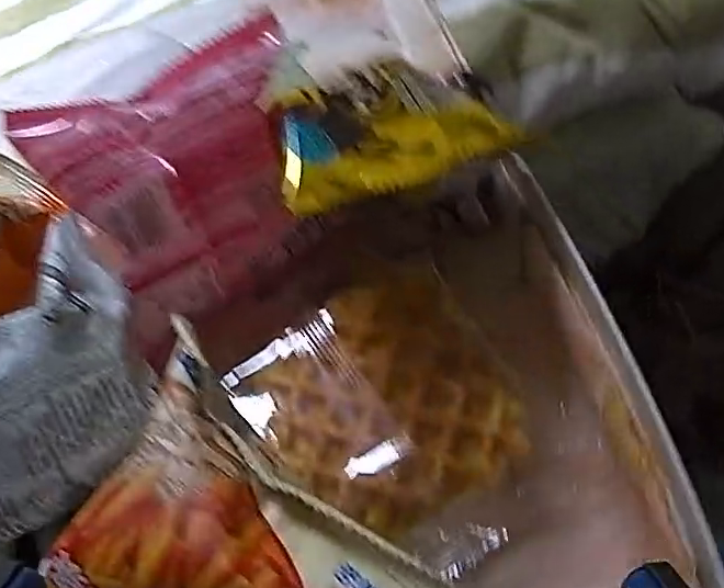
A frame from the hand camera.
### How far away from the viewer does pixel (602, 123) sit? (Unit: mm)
Close to 554 millimetres.

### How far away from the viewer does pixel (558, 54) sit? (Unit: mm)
Close to 509 millimetres.

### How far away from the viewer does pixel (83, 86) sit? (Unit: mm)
Close to 327 millimetres.

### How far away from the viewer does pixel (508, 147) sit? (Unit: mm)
Close to 214 millimetres.

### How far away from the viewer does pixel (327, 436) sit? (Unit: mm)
Close to 205 millimetres.

